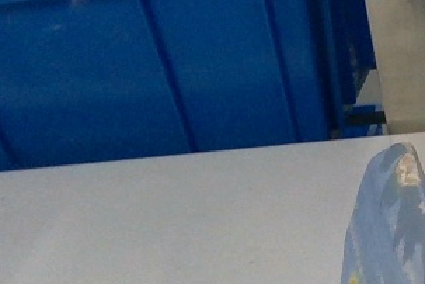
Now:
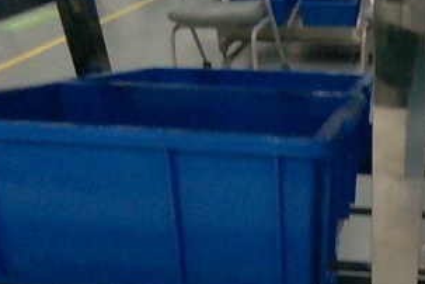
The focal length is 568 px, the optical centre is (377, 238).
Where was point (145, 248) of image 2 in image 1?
[143, 111]
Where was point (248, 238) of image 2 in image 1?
[248, 82]
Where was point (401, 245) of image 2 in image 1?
[410, 51]
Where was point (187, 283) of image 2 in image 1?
[195, 144]
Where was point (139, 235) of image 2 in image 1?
[134, 97]
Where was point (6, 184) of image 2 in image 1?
out of view
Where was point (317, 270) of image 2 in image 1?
[331, 111]
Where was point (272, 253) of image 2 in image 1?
[277, 96]
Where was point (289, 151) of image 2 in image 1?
out of view
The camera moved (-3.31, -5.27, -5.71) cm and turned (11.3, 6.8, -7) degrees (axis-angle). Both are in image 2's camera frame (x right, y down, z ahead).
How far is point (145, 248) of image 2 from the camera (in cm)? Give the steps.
In image 1: (143, 111)
Lens distortion: small
Corrected for the turn = (143, 111) rotated by (-11.3, -6.8, 7) degrees = (79, 189)
Disparity in x = 79 − 145 = -66 px
Pixels from centre = 79 − 377 = -298 px
Depth = (focal length × move right − pixels from centre × move ahead) ÷ disparity = (568 × (-3.31) − (-298) × (-5.71)) ÷ (-66) = (-1880.08 − 1701.58) ÷ (-66) = -3581.66 ÷ (-66) = 54.3 cm
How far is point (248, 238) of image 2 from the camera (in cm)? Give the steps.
In image 1: (248, 82)
Lens distortion: small
Corrected for the turn = (248, 82) rotated by (-11.3, -6.8, 7) degrees = (194, 176)
Disparity in y = 176 − 238 = -62 px
Pixels from centre = 176 − 238 = -62 px
Depth = (focal length × move down − pixels from centre × move ahead) ÷ disparity = (568 × (-5.27) − (-62) × (-5.71)) ÷ (-62) = (-2993.36 − 354.02) ÷ (-62) = -3347.38 ÷ (-62) = 54.0 cm
